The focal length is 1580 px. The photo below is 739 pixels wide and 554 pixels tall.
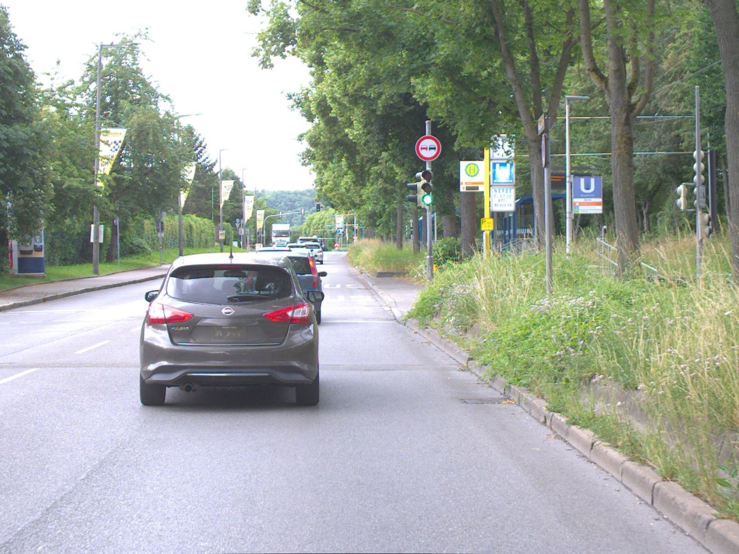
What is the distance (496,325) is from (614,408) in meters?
11.4

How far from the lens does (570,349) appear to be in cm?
1611

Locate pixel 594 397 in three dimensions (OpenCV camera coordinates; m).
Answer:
(1.84, 0.98, 12.96)

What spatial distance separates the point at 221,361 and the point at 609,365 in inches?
139

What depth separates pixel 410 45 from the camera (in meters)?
30.4

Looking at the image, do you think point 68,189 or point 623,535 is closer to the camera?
point 623,535

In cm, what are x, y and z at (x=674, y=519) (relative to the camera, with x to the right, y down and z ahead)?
(175, 138, 912)

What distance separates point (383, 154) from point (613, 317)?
50.4m

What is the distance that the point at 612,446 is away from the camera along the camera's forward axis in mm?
11333

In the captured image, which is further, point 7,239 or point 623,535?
point 7,239

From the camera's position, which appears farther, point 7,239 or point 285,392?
point 7,239

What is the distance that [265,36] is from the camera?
30.9 meters

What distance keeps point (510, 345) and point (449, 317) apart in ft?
35.9

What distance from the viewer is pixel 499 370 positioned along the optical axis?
62.1 ft

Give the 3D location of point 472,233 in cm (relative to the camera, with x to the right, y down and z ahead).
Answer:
(406, -169, 6269)

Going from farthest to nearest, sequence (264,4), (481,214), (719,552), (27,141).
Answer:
(481,214), (27,141), (264,4), (719,552)

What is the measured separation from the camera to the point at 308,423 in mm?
14269

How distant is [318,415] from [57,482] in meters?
4.84

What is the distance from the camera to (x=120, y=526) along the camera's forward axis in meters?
8.86

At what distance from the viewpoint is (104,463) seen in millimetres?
11646

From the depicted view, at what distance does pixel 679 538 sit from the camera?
8.56m

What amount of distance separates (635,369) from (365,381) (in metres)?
6.19

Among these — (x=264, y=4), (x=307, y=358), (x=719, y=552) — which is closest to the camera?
(x=719, y=552)
